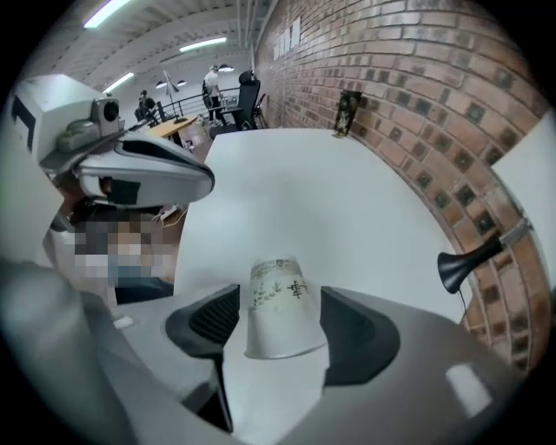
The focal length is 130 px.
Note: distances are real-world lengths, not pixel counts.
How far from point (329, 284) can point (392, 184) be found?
0.354 metres

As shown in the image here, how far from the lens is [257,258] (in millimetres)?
185

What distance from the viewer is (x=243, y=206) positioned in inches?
9.59

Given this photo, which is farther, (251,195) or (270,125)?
(270,125)

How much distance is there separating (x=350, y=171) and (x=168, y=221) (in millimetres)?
1654

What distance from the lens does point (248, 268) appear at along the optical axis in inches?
6.93

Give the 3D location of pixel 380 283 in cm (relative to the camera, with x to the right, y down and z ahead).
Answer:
(15.5, 9.7, 16.1)

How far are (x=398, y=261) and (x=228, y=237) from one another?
297 millimetres

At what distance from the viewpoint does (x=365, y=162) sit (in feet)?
1.205

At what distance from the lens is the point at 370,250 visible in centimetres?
19.4

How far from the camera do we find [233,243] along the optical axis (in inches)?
7.82

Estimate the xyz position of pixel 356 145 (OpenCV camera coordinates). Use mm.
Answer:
(319, -309, 449)

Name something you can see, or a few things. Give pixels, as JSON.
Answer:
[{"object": "white paper cup", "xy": [279, 304]}]

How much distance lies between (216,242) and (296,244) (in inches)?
5.03

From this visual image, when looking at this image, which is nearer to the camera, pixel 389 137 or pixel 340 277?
pixel 340 277

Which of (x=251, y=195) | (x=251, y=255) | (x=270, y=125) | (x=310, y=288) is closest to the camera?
(x=310, y=288)

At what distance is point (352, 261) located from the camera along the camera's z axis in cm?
18.4

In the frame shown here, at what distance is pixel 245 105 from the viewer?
1.204 m
